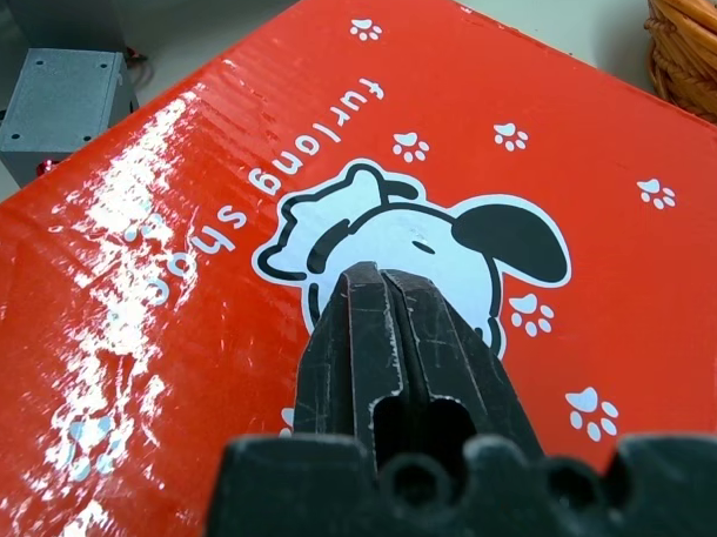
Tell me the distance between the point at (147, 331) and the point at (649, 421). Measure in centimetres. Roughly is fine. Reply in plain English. From the point at (147, 331) to the point at (649, 421) it is 12 cm.
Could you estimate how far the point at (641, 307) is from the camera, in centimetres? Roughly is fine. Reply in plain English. The depth of the point at (641, 307) is 13 cm.
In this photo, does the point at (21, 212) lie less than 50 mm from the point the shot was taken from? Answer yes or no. no
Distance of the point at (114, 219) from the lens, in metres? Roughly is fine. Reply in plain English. The camera sees the point at (114, 219) at a depth of 0.12 m.
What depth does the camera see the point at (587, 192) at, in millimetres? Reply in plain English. The camera is separated from the point at (587, 192) by 147 mm.
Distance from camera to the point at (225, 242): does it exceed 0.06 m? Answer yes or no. yes
